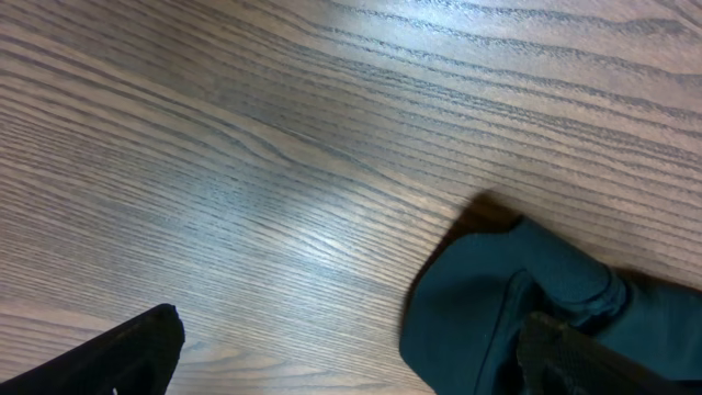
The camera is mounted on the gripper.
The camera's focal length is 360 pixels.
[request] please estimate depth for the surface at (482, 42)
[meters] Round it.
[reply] 0.16 m
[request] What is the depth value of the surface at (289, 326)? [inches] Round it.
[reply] 9 in
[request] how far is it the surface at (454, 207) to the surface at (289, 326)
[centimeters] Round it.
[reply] 13 cm
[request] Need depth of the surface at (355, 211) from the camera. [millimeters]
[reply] 201 mm
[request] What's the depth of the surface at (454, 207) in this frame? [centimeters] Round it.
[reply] 20 cm
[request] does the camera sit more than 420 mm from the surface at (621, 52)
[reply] no
